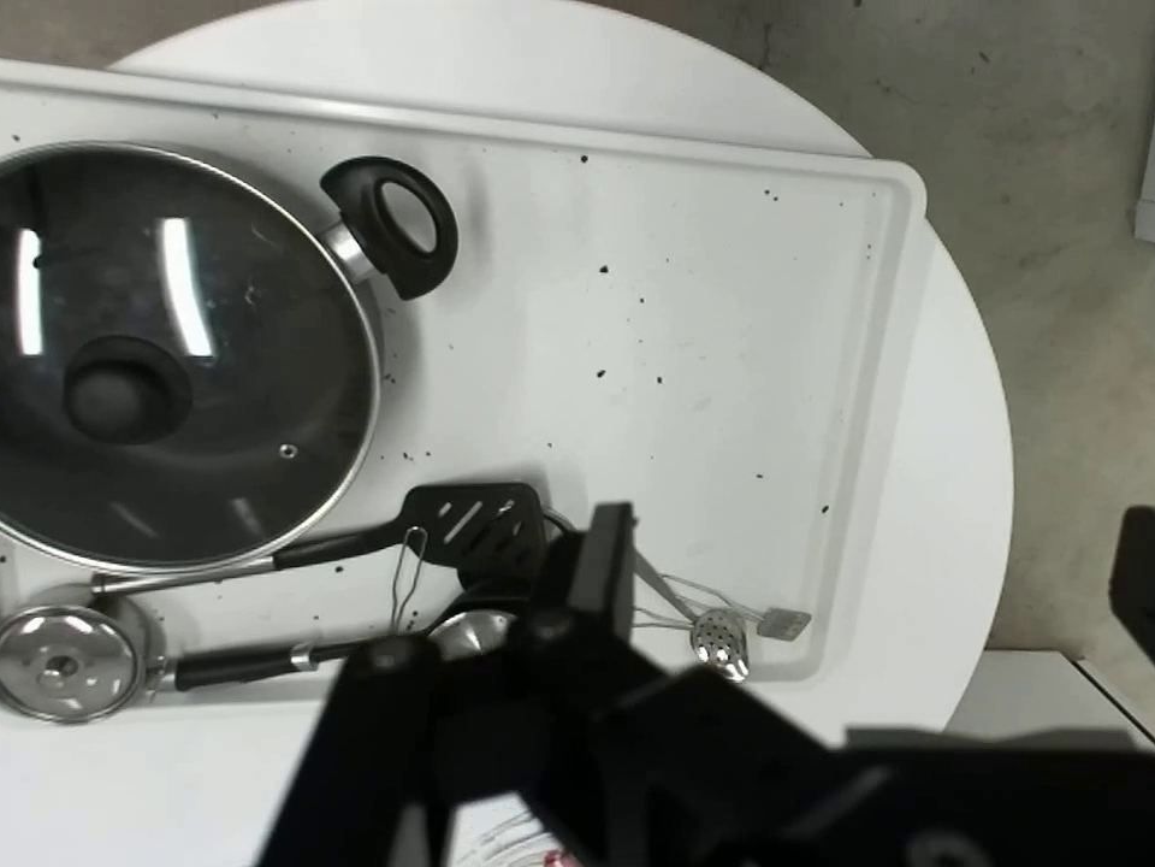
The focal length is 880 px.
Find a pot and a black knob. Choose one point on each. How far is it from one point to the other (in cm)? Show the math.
Pot: at (160, 351), depth ≈ 56.2 cm
Black knob: at (123, 383), depth ≈ 54.4 cm
Gap across the image ≈ 2.5 cm
Depth gap = 56.2 - 54.4 = 1.8 cm
Total distance = √(gap across the image² + depth gap²) = √(2.5² + 1.8²) = 3.1 cm
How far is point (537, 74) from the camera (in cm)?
57.0
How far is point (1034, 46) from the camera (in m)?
1.31
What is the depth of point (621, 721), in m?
0.09
